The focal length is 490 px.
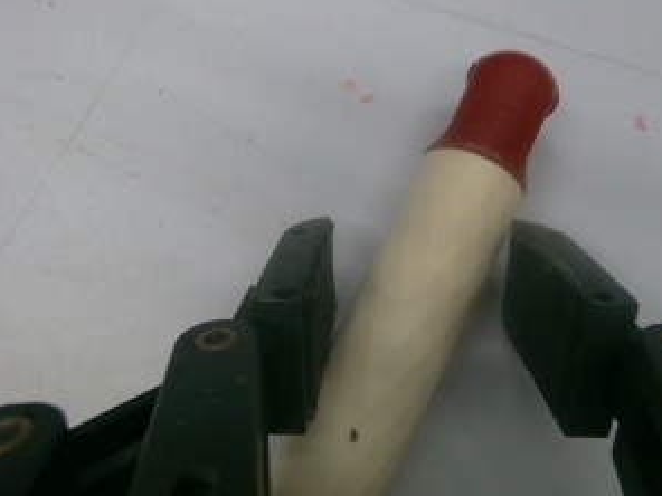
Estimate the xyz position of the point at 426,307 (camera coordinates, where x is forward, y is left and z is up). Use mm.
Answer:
(89, -18, -11)

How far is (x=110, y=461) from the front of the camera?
65 millimetres

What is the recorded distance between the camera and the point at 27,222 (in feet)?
0.406

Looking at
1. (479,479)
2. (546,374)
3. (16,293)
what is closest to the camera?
(546,374)

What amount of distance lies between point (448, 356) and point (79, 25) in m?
0.133

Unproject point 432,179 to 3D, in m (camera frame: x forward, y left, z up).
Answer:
(0.095, -0.020, 0.014)

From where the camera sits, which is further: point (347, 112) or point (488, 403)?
point (347, 112)

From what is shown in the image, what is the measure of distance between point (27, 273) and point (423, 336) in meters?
0.093

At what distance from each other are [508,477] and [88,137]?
0.128 metres

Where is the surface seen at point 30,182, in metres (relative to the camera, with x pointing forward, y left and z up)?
(0.127, 0.074, 0.016)

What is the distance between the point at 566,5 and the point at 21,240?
0.509ft

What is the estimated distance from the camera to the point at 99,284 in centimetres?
11.7

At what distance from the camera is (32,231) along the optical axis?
0.403 feet

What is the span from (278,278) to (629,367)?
2.09 inches

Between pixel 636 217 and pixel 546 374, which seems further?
pixel 636 217

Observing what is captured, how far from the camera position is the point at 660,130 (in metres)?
0.117

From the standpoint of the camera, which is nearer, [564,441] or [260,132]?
[564,441]

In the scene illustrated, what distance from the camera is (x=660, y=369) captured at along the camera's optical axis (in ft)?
0.191

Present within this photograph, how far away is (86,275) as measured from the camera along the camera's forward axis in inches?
4.67

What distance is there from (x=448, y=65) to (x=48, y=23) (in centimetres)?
11.1

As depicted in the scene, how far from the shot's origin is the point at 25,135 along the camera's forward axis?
131mm

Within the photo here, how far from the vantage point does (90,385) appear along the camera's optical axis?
0.363 ft

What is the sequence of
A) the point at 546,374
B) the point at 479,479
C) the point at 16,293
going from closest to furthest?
the point at 546,374 → the point at 479,479 → the point at 16,293
